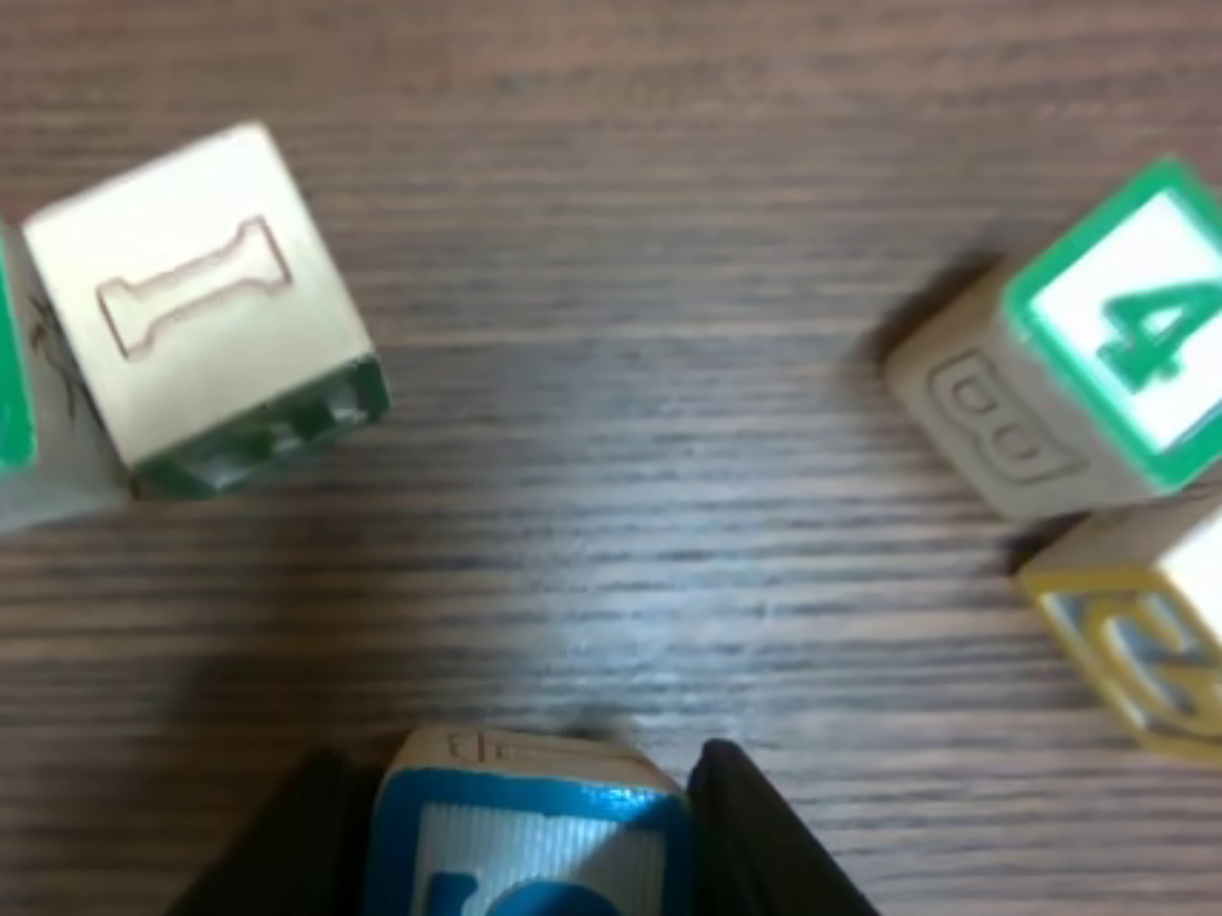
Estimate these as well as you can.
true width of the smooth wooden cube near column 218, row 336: 1.2 inches
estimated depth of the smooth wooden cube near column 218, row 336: 4.0 inches
